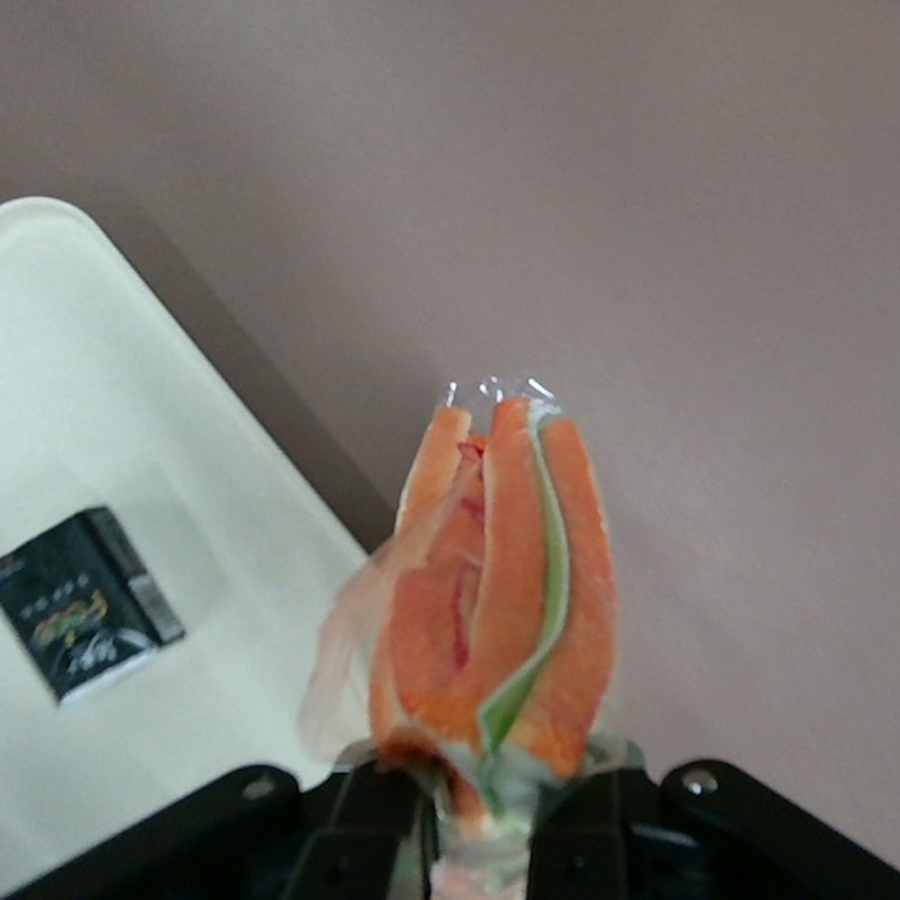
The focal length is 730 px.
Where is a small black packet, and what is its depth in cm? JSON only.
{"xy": [83, 604], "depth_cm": 31.9}
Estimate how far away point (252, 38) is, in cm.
35.4
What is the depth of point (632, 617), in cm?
35.9
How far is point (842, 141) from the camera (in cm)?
36.9
